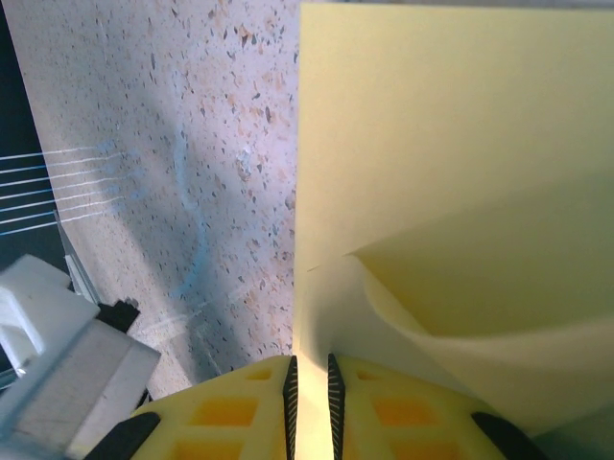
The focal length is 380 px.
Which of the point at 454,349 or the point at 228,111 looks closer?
the point at 454,349

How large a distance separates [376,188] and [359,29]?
0.091 feet

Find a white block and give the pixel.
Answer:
[58,364]

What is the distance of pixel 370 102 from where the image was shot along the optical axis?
0.217 feet

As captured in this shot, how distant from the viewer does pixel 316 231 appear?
0.286 ft

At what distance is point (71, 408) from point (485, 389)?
0.090 meters

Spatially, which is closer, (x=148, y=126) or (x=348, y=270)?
(x=348, y=270)

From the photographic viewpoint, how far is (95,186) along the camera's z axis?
27.3 cm

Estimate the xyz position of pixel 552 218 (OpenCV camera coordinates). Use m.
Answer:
(0.033, -0.002, 0.050)

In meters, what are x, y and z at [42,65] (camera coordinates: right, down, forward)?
(-0.219, -0.139, 0.306)

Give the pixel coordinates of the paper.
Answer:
(451, 144)

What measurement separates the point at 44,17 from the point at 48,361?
0.265 m

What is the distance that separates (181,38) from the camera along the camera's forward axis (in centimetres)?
11.4

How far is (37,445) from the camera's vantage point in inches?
3.20

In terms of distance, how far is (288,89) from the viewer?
0.083m

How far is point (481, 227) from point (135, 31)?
144 mm

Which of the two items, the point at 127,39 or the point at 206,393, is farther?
the point at 127,39

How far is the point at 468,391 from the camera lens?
67 millimetres

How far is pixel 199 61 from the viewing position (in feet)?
0.360
